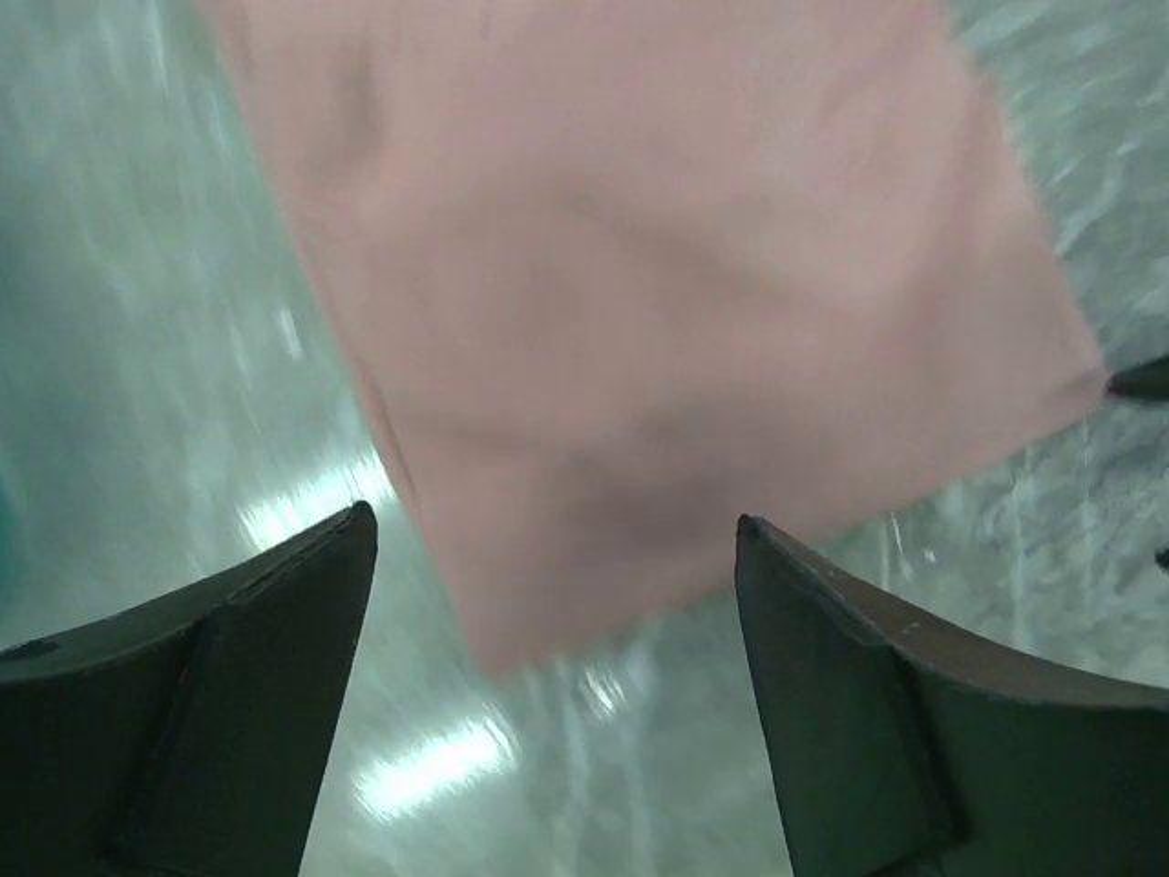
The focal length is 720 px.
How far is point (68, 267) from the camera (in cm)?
25.8
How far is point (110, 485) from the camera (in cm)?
25.7
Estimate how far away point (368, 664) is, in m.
0.26
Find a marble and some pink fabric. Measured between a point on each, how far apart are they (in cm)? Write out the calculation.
Marble: pixel (179, 419), depth ≈ 25.9 cm
Pink fabric: pixel (663, 265), depth ≈ 27.0 cm
Offset in the image plane ≈ 18.7 cm
Depth offset = 27.0 − 25.9 = 1.1 cm
Straight-line distance = √(offset in the image plane² + depth offset²) = √(18.7² + 1.1²) = 18.7 cm
